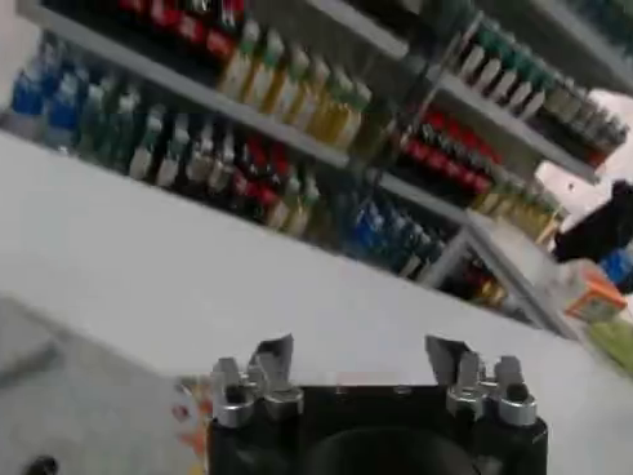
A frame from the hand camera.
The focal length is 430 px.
Depth comparison between the surface at (405, 253) and the surface at (204, 407): which is farther? Tell me briefly.
Answer:
Looks like the surface at (405, 253).
Is the surface at (432, 279) located more distant from the camera compared to the surface at (547, 168)?
Answer:
No
Depth of the surface at (315, 289) from the viewer, in metres? Tell me briefly.
Answer:
Looks like 0.507 metres.
distance camera the surface at (77, 294)
Give it in metres. Answer in a sentence.
Answer:
It's about 0.334 metres away.
Camera distance of the surface at (230, 38), in metres? Tell me briefly.
Answer:
Somewhere near 1.123 metres.
